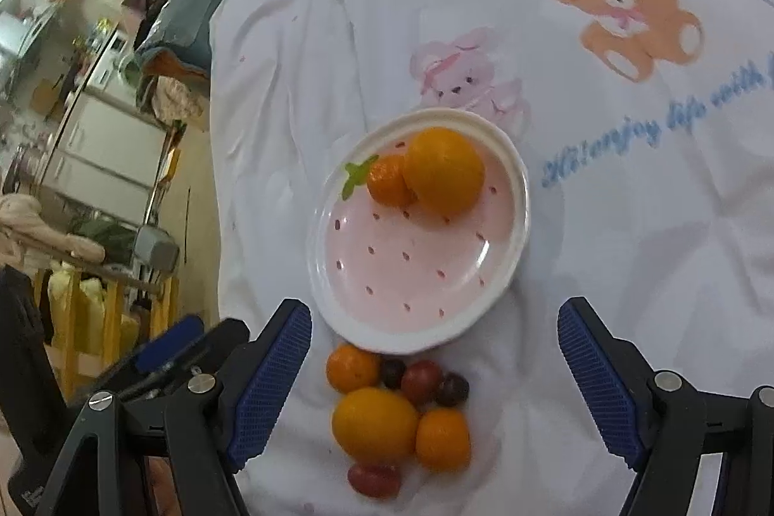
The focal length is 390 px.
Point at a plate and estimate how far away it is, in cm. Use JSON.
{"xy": [402, 282], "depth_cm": 30.2}
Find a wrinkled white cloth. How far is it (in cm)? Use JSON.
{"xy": [750, 210], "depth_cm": 18.0}
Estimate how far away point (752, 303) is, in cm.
16.2
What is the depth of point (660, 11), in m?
0.246
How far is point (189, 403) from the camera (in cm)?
6.4
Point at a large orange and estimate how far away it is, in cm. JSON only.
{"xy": [444, 170], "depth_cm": 26.3}
